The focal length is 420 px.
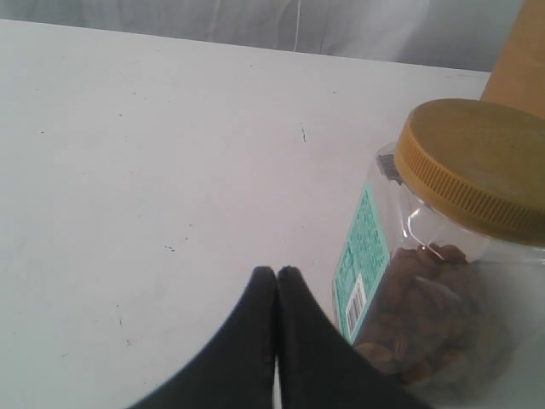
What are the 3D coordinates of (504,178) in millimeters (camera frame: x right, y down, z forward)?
(94, -3, 171)

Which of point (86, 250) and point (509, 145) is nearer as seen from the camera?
point (509, 145)

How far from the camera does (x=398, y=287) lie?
20.1 centimetres

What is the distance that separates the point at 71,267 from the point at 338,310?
0.190 m

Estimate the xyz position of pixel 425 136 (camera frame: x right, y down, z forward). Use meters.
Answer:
(0.070, -0.022, 0.191)

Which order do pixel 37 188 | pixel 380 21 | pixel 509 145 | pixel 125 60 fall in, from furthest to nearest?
1. pixel 380 21
2. pixel 125 60
3. pixel 37 188
4. pixel 509 145

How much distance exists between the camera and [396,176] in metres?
0.205

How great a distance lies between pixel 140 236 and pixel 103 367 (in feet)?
0.348

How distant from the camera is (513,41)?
38.7 centimetres

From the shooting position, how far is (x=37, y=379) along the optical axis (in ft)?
0.780

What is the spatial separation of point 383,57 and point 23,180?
62.0 cm

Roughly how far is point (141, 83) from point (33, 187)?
221 mm

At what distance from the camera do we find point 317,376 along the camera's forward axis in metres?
0.067

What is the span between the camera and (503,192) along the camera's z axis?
0.164m

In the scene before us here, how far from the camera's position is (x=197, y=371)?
2.70 inches

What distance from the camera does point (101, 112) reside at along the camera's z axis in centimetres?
46.8

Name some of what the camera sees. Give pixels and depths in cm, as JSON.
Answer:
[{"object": "jar", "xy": [434, 256], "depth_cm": 18.2}]

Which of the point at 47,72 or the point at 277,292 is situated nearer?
the point at 277,292
